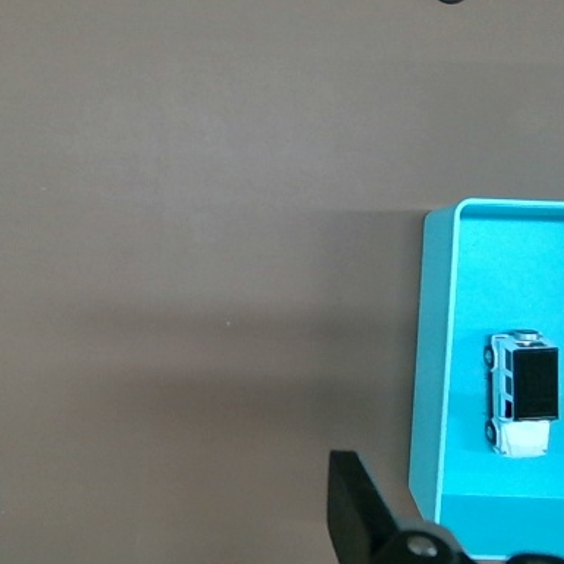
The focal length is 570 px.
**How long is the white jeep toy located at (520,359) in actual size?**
12.7 cm

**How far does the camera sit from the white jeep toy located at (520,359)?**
53.1 cm

